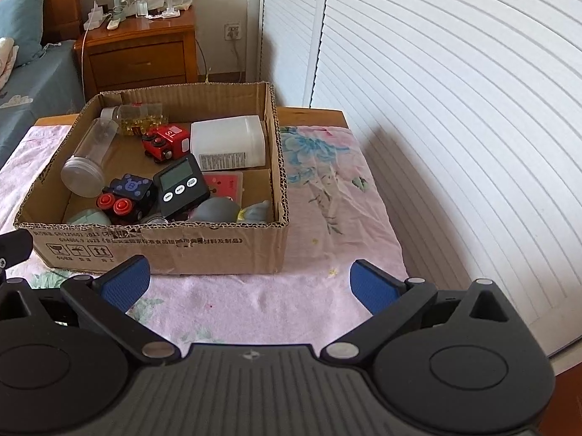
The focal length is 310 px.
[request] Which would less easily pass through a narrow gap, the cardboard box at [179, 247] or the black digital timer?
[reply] The cardboard box.
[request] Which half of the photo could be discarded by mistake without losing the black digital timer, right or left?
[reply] Right.
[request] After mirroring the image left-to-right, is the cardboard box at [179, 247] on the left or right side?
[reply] Right.
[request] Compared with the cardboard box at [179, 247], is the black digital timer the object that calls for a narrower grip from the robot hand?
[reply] Yes.
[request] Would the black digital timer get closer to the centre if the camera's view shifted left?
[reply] Yes.
